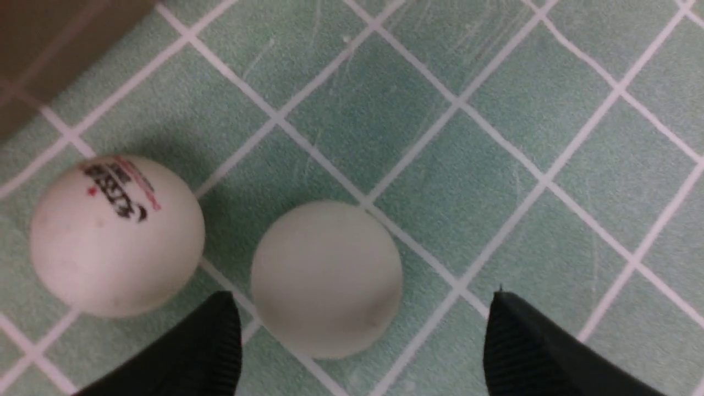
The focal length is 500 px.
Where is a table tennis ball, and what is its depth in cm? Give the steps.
Position in the image: (118, 226)
Edge pixels: (117, 155), (117, 317)
Size in pixels = 317 − 155 = 162 px
True size ≈ 3.9 cm
Depth = focal length × true size / size in pixels = 500 × 3.9 / 162 = 12.0 cm
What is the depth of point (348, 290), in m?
0.128
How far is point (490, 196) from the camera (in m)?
0.166
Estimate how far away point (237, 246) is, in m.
0.149
